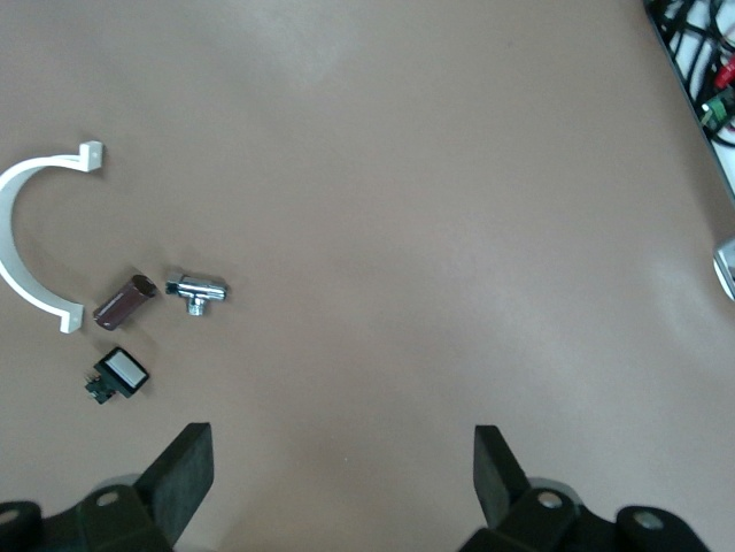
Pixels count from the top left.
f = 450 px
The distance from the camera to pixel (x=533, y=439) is 54.2 cm.
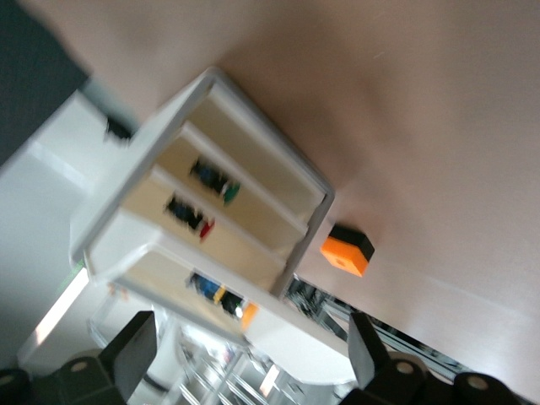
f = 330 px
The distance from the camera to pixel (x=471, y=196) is 36.7 cm.
